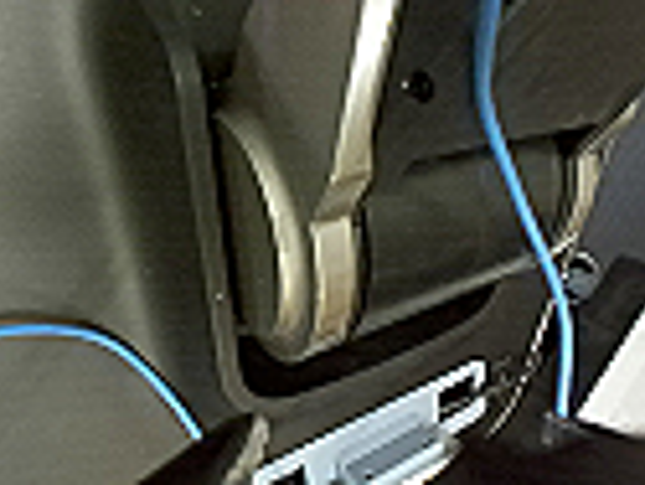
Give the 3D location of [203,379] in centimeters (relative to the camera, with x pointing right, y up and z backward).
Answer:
(-6.0, -6.9, -23.2)

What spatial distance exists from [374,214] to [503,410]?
306mm

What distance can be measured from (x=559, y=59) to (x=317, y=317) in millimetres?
117

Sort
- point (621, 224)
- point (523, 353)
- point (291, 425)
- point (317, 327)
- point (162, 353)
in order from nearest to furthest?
1. point (317, 327)
2. point (162, 353)
3. point (291, 425)
4. point (523, 353)
5. point (621, 224)

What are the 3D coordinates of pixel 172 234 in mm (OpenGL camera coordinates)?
(-66, 3, -203)

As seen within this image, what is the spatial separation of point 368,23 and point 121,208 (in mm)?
139

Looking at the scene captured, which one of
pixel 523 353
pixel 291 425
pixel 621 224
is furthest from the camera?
pixel 621 224

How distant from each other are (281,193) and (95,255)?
0.326ft

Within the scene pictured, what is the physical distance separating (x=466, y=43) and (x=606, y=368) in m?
0.852

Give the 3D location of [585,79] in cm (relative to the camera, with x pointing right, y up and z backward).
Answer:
(9.3, 5.7, -16.4)

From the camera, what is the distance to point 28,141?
18.7 centimetres

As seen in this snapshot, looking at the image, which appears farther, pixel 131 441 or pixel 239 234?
pixel 131 441

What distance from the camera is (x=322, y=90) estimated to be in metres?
0.137

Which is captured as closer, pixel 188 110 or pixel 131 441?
pixel 188 110

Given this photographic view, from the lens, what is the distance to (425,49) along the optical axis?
122 millimetres

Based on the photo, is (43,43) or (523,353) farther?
(523,353)

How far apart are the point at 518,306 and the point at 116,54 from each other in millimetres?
336

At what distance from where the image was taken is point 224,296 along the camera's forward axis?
0.203 meters

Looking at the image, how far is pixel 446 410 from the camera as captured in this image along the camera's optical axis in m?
0.349

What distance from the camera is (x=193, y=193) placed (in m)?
0.185

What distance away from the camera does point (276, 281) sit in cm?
17.3

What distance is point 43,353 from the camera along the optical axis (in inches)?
7.84

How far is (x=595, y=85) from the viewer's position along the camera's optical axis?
0.170 m
